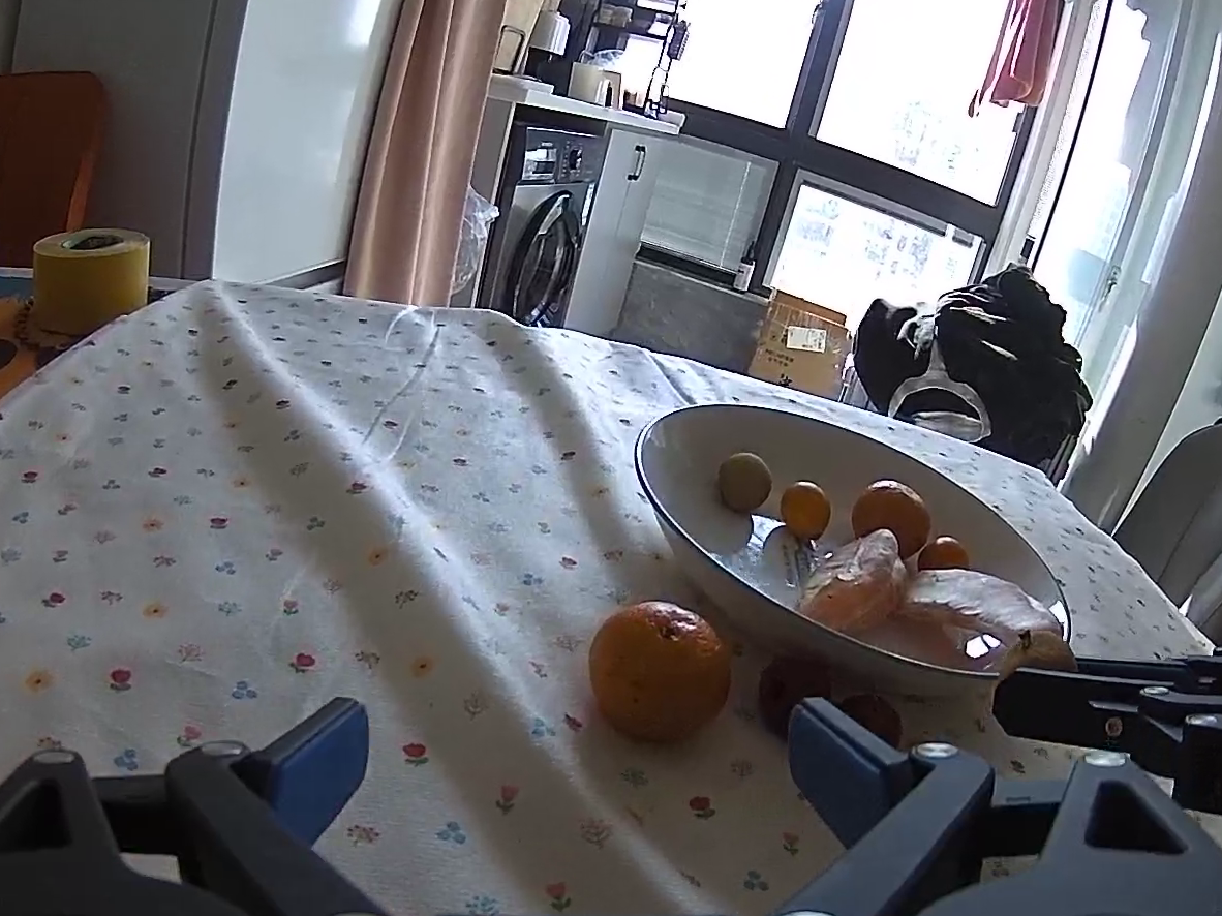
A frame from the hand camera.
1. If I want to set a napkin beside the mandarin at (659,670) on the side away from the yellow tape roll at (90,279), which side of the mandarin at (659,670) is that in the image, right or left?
right
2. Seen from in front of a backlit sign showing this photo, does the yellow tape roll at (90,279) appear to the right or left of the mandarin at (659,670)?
left
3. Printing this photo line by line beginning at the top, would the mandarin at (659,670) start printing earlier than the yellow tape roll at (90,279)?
no
